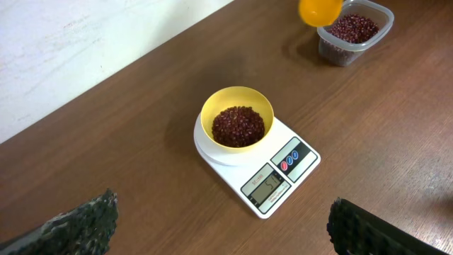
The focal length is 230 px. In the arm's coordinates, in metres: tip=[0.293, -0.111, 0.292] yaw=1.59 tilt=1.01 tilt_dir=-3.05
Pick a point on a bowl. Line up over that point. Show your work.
Bowl: at (231, 96)
Going straight down, the gripper lands at: (245, 252)
Error right in the picture ≈ -0.016 m
Error up in the picture ≈ 0.244 m
Picture right, in the arm's axes = (cos(yaw), sin(yaw)) = (cos(1.59), sin(1.59)) = (-0.019, 1.000)
Picture up, in the arm's axes = (-sin(yaw), cos(yaw)) = (-1.000, -0.019)
Move = error right × picture right + error up × picture up = -0.016 × (-0.019, 1.000) + 0.244 × (-1.000, -0.019) = (-0.244, -0.021) m
Target = tip + move = (0.293, -0.111) + (-0.244, -0.021) = (0.049, -0.132) m
Distance to move = √((-0.244)² + (-0.021)²) = 0.245 m
Lined up already (within 0.02 m)? 0.245 ≥ 0.02, so no
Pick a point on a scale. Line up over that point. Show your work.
Scale: at (265, 172)
Going straight down, the gripper lands at: (245, 252)
Error right in the picture ≈ 0.036 m
Error up in the picture ≈ 0.118 m
Picture right, in the arm's axes = (cos(yaw), sin(yaw)) = (cos(1.59), sin(1.59)) = (-0.019, 1.000)
Picture up, in the arm's axes = (-sin(yaw), cos(yaw)) = (-1.000, -0.019)
Move = error right × picture right + error up × picture up = 0.036 × (-0.019, 1.000) + 0.118 × (-1.000, -0.019) = (-0.119, 0.034) m
Target = tip + move = (0.293, -0.111) + (-0.119, 0.034) = (0.174, -0.077) m
Distance to move = √((-0.119)² + 0.034²) = 0.124 m
Lined up already (within 0.02 m)? 0.124 ≥ 0.02, so no
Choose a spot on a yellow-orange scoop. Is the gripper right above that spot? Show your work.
Yellow-orange scoop: at (320, 11)
Going straight down, the gripper lands at: (245, 252)
Error right in the picture ≈ 0.132 m
Error up in the picture ≈ 0.328 m
Picture right, in the arm's axes = (cos(yaw), sin(yaw)) = (cos(1.59), sin(1.59)) = (-0.019, 1.000)
Picture up, in the arm's axes = (-sin(yaw), cos(yaw)) = (-1.000, -0.019)
Move = error right × picture right + error up × picture up = 0.132 × (-0.019, 1.000) + 0.328 × (-1.000, -0.019) = (-0.331, 0.126) m
Target = tip + move = (0.293, -0.111) + (-0.331, 0.126) = (-0.038, 0.015) m
Distance to move = √((-0.331)² + 0.126²) = 0.354 m
Lined up (within 0.02 m)? 0.354 ≥ 0.02, so no
